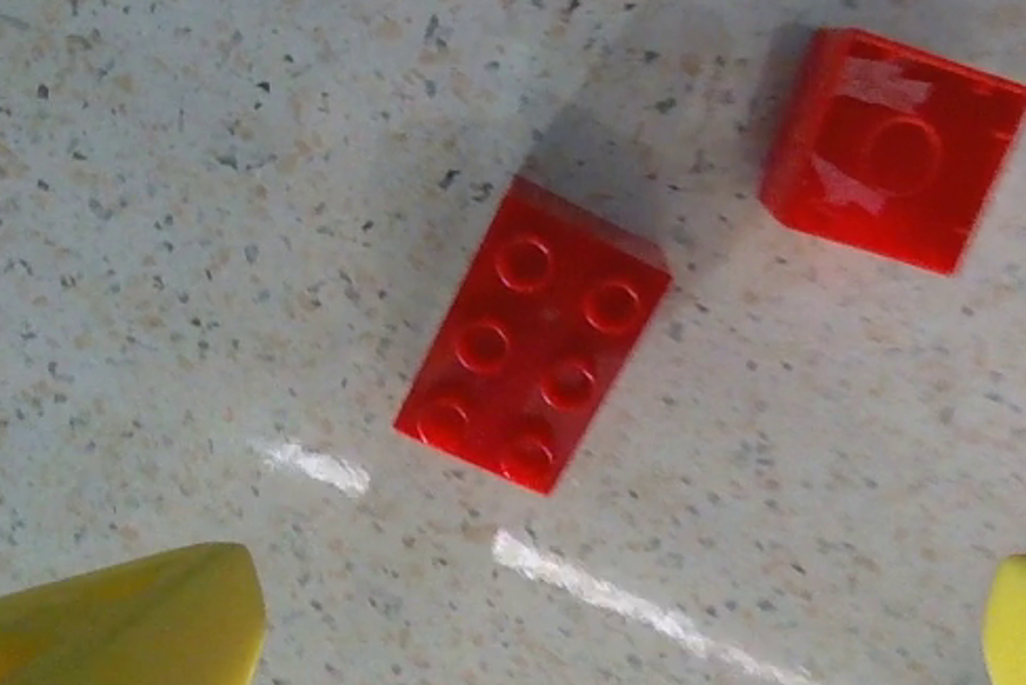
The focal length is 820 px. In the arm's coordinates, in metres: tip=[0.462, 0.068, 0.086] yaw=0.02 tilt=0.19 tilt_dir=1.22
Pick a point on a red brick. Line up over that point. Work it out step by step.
Red brick: at (536, 334)
Where the gripper would land: (601, 409)
Offset right in the picture ≈ -0.011 m
Offset up in the picture ≈ 0.013 m
Picture right, in the arm's axes = (cos(yaw), sin(yaw)) = (cos(0.02), sin(0.02)) = (1.000, 0.020)
Picture up, in the arm's axes = (-sin(yaw), cos(yaw)) = (-0.020, 1.000)
Move = offset right × picture right + offset up × picture up = -0.011 × (1.000, 0.020) + 0.013 × (-0.020, 1.000) = (-0.011, 0.013) m
Goal = tip + move = (0.462, 0.068) + (-0.011, 0.013) = (0.451, 0.081) m
Length of the move = √((-0.011)² + 0.013²) = 0.017 m
Lined up already (within 0.02 m)? 0.017 < 0.02, so yes
